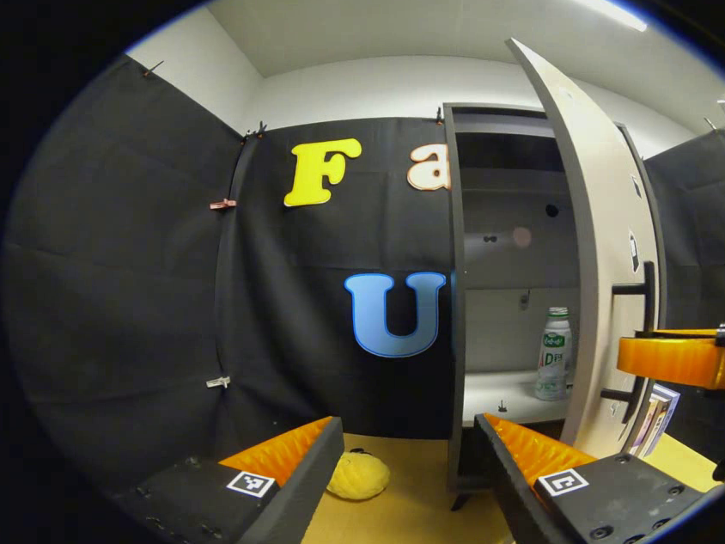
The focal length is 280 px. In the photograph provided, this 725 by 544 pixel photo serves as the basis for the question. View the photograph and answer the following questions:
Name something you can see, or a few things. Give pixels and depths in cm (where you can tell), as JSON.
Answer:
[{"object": "open cabinet door", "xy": [599, 235]}, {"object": "bottle", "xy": [552, 354], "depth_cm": 39.0}, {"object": "shelf", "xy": [511, 395], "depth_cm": 43.7}, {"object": "handle", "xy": [648, 320]}, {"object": "desk", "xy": [408, 518]}]

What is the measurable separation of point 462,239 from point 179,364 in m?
0.90

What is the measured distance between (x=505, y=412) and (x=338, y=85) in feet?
5.08

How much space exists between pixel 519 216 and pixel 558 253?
0.16 meters

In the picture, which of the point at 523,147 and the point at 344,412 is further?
the point at 344,412

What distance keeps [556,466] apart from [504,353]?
2.096 ft

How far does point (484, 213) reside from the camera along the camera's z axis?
2.145 ft

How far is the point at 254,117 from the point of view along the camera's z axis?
1117 mm

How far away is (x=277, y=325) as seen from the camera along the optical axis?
935 millimetres

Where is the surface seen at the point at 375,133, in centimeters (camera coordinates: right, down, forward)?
(3.1, -63.0, 97.6)

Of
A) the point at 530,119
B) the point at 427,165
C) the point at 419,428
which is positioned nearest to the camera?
the point at 530,119

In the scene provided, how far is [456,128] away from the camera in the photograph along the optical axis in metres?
0.43

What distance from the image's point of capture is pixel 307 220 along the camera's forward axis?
958 mm

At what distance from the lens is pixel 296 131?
1020 mm

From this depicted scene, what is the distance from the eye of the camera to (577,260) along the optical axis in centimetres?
56.8

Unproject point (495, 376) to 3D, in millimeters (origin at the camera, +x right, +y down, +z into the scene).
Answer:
(315, 289, 563)

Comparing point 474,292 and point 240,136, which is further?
point 240,136

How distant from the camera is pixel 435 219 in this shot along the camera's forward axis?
87.8cm
